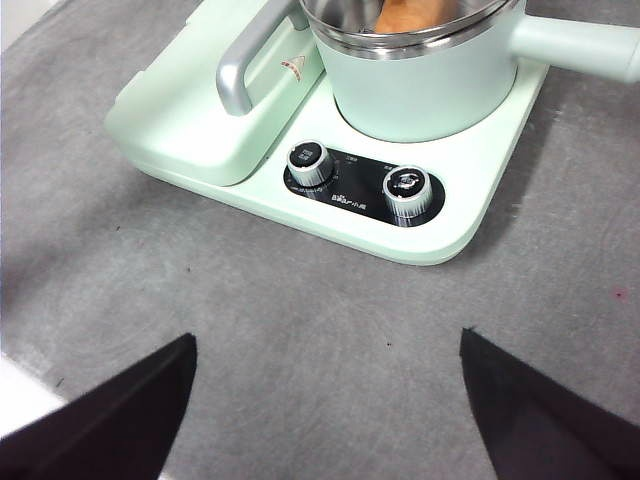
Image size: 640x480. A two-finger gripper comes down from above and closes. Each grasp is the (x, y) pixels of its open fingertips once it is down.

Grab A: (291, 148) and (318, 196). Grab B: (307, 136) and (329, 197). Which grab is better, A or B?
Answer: A

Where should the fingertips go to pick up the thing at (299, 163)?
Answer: [[291, 144], [333, 194]]

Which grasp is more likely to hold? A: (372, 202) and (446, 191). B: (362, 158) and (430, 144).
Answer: A

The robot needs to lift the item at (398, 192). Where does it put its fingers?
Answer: [[371, 202], [446, 187]]

